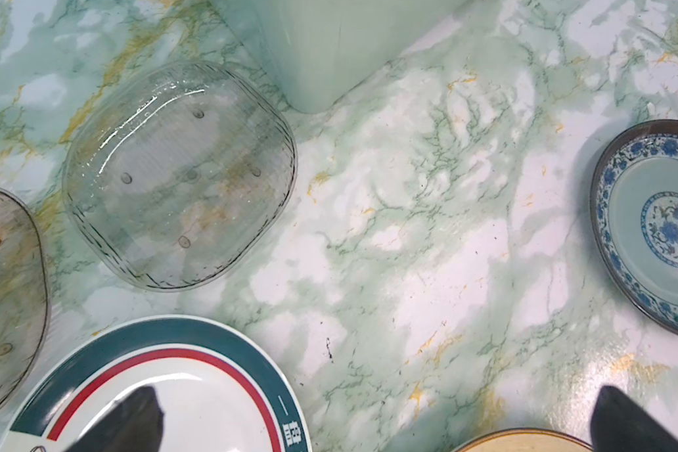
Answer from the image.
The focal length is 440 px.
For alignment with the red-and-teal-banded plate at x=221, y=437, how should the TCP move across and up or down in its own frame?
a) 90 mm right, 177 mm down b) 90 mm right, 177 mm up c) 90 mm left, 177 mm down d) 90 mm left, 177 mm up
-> c) 90 mm left, 177 mm down
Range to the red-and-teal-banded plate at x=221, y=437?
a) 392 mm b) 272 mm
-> b) 272 mm
